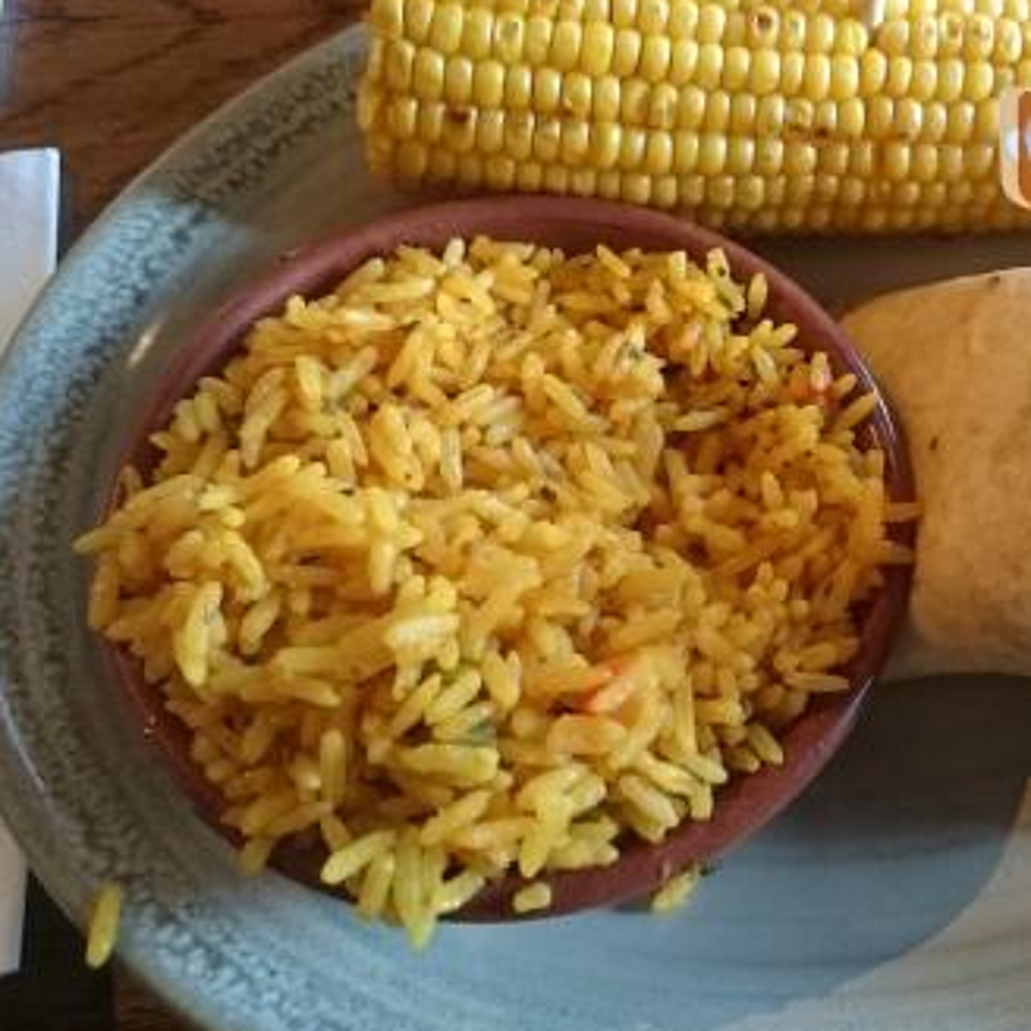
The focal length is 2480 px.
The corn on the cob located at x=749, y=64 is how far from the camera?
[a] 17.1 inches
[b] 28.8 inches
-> a
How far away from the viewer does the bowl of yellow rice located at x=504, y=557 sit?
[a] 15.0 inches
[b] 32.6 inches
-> a
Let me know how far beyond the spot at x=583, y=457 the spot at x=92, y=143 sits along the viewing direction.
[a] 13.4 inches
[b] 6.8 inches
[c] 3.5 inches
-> c
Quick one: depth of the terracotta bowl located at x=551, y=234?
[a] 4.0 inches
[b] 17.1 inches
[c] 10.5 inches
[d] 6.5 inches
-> b
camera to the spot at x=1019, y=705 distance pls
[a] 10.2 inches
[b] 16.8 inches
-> b
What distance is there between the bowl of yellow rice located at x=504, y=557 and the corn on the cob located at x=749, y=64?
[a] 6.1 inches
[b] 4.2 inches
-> b
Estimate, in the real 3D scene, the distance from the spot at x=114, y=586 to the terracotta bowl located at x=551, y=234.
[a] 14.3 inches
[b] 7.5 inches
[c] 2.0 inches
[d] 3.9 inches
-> d
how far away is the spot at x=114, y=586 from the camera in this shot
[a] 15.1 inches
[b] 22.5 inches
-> a
